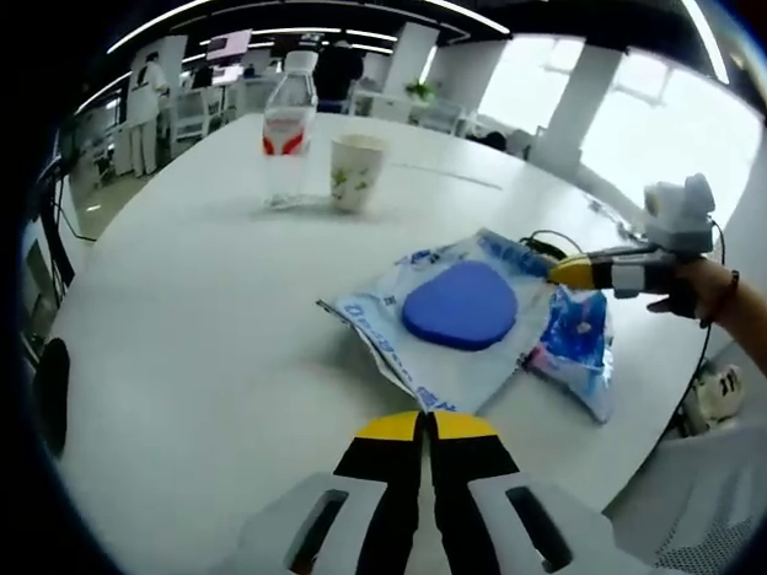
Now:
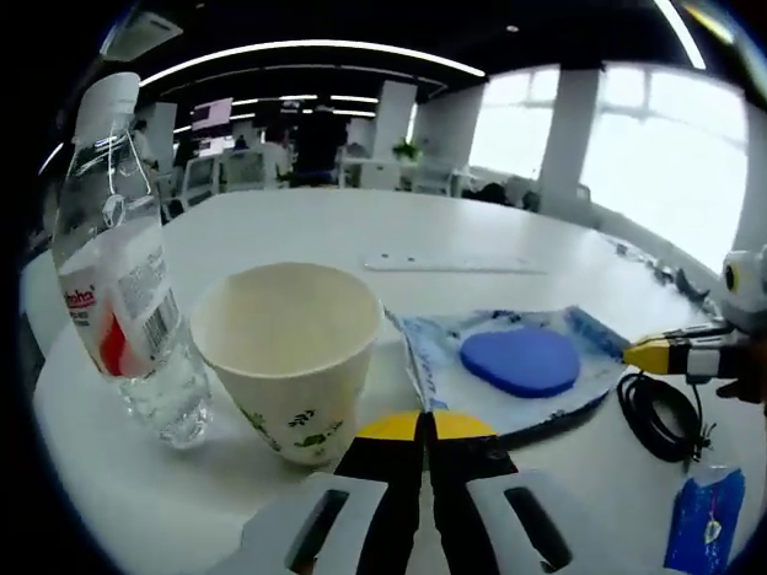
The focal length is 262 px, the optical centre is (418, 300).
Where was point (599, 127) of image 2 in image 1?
[609, 102]
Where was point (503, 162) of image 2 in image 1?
[510, 116]
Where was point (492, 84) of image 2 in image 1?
[514, 41]
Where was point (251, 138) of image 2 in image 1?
[263, 67]
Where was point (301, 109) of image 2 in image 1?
[320, 42]
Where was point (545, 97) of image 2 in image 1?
[564, 65]
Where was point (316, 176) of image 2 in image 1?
[327, 106]
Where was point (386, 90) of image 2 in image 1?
[407, 30]
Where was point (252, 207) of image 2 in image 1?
hidden
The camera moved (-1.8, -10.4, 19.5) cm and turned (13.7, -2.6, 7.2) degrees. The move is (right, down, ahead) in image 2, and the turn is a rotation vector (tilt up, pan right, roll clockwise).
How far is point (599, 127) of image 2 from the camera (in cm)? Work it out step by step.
Match in image 1: (609, 102)
Lens distortion: too large to triangulate
Estimated depth ≈ 174.6 cm
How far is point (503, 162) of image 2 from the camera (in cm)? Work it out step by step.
Match in image 1: (510, 116)
Lens distortion: too large to triangulate
Estimated depth ≈ 323.2 cm
